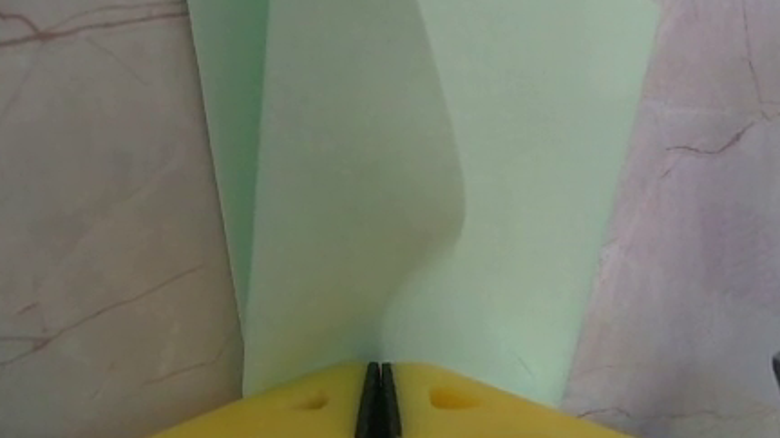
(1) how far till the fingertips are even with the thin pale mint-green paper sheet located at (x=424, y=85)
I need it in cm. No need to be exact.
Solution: About 1 cm
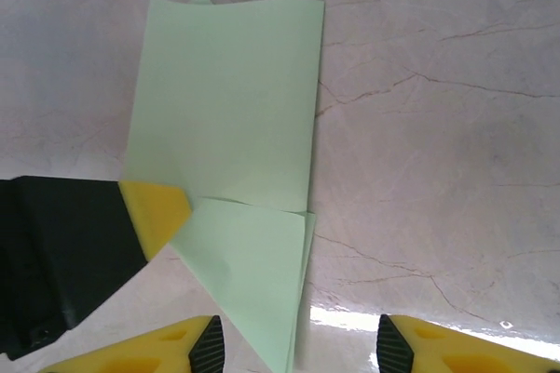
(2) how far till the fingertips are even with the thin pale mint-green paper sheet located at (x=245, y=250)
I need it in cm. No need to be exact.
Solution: About 10 cm
